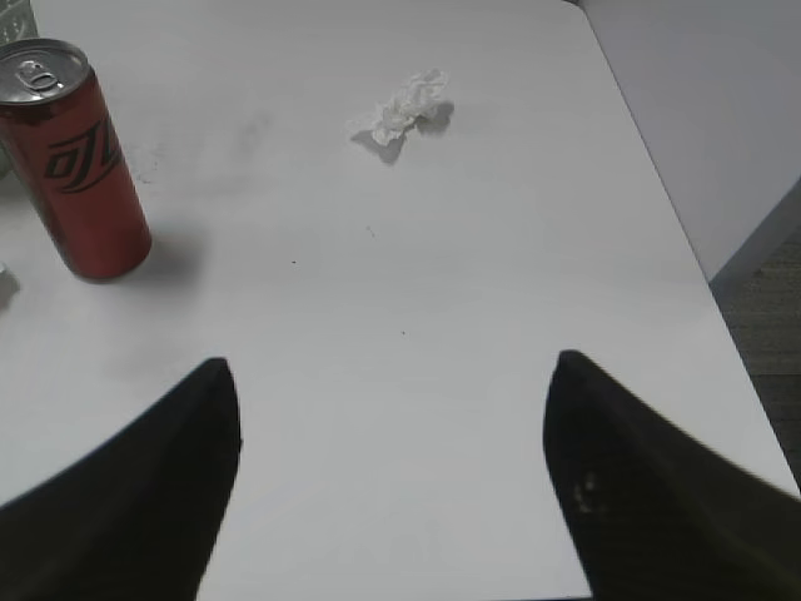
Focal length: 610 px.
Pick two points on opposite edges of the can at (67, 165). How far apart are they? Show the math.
Actual size ≈ 14.1 cm
Edges: (25, 41), (107, 279)
Size in the image = √((107 − 25)² + (279 − 41)²) = 252 px
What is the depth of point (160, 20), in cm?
57.8
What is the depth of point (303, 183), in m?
0.45
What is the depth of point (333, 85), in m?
0.53
